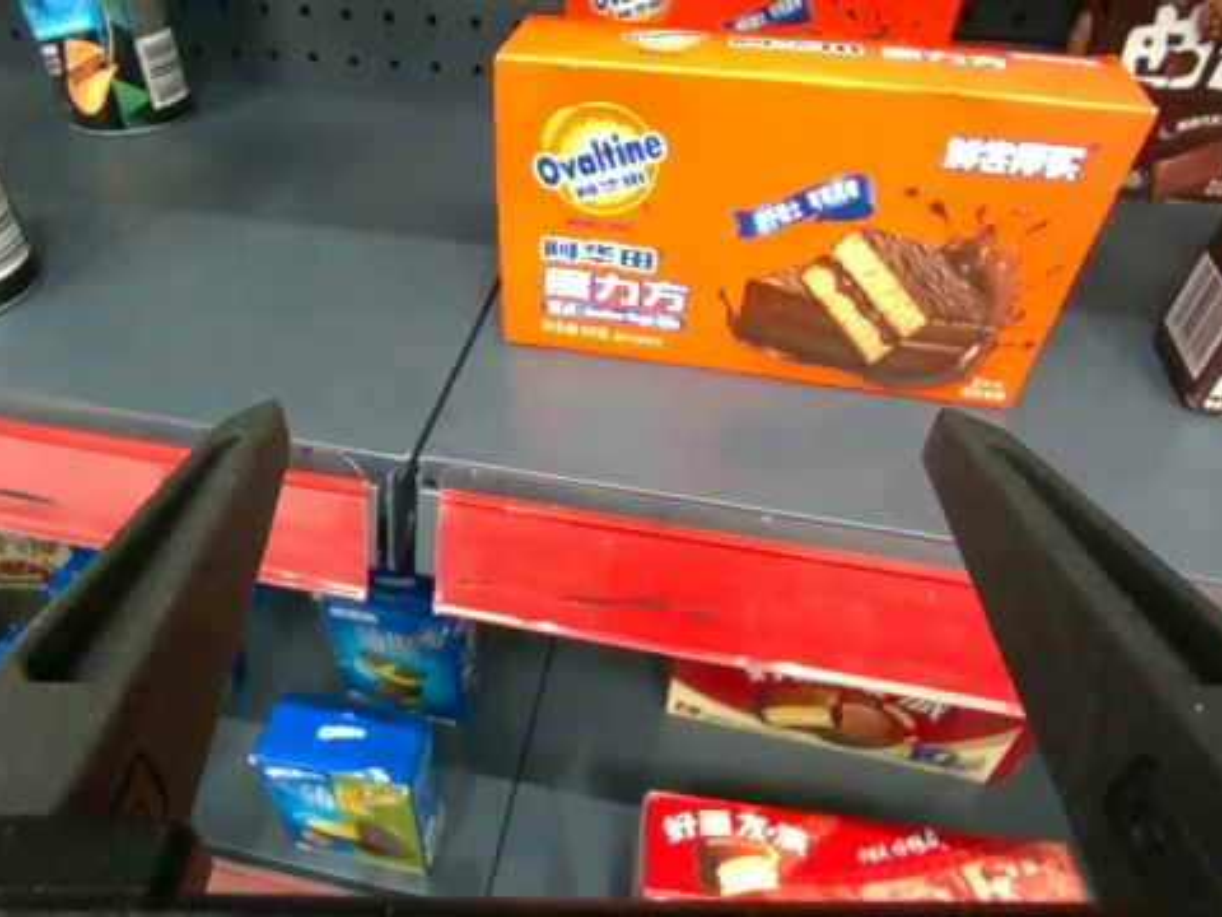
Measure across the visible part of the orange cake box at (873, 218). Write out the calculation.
True span ≈ 16.5 cm
Edges: (501, 192), (1095, 235)
Span in pixels = √((1095 − 501)² + (235 − 192)²) = 596 px
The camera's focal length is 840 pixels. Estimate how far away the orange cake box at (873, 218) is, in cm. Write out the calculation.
Distance = focal length × true span ÷ span in pixels = 840 × 16.5 ÷ 596 = 23.3 cm
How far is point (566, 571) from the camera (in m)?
0.244
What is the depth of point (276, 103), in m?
0.453
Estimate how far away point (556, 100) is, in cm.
22.6
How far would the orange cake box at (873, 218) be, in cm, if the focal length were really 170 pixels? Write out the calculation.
Distance = focal length × true span ÷ span in pixels = 170 × 16.5 ÷ 596 = 4.7 cm
